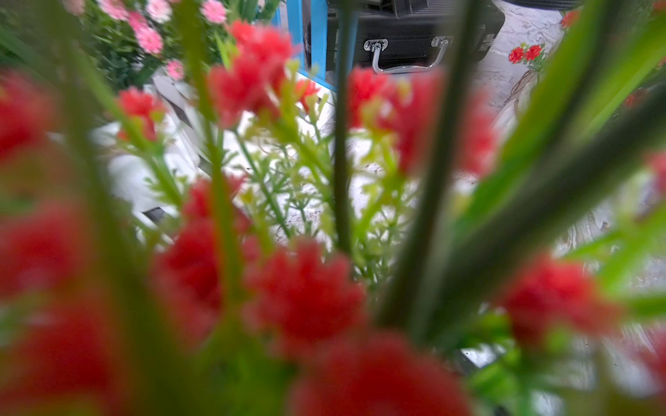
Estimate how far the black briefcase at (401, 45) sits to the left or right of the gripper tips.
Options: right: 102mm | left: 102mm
right: 102mm
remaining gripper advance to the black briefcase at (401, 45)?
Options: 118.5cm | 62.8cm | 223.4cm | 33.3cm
33.3cm
